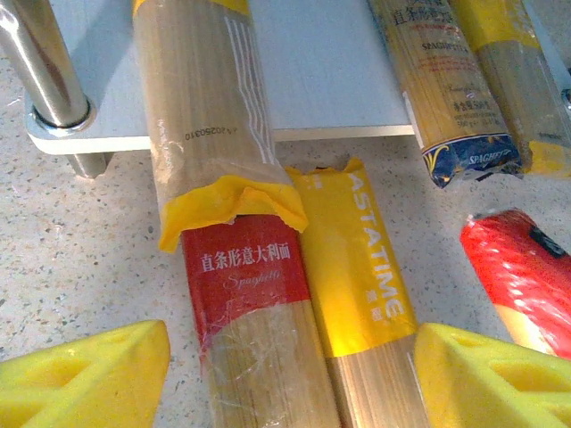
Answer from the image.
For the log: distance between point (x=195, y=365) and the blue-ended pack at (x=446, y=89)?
26.7 cm
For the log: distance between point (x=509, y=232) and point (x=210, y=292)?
17.9 cm
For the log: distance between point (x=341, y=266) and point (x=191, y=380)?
12.7 cm
